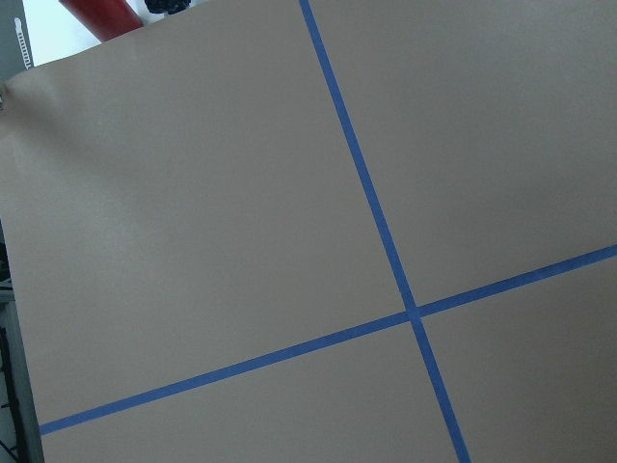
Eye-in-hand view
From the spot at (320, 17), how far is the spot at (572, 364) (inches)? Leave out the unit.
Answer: 16.7
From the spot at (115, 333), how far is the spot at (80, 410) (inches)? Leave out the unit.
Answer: 3.3
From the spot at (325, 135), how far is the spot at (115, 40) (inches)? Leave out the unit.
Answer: 11.0
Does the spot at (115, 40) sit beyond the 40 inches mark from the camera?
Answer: no
